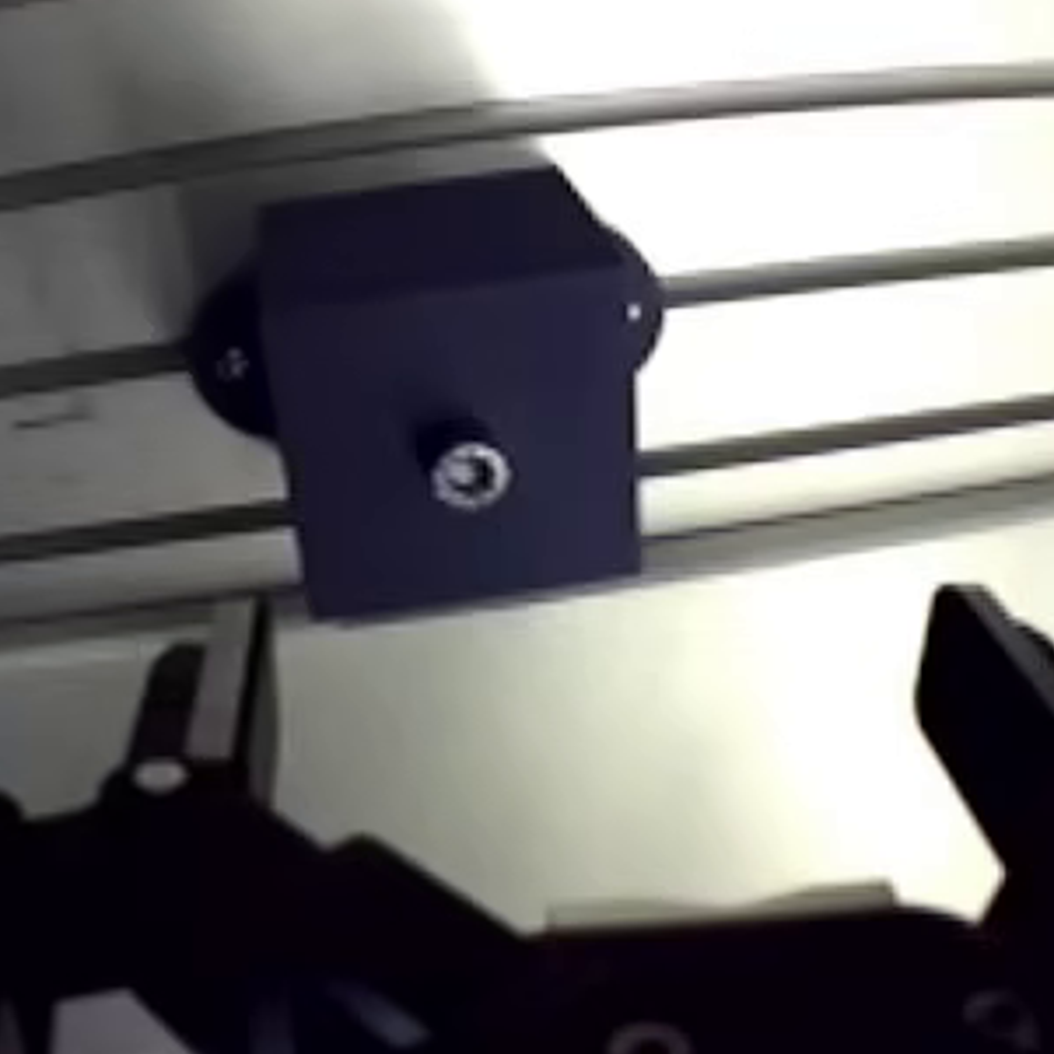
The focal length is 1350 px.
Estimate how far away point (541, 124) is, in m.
0.32
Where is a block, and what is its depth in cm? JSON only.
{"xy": [397, 327], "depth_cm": 26.3}
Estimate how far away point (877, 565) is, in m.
0.37
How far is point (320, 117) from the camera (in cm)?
31.0
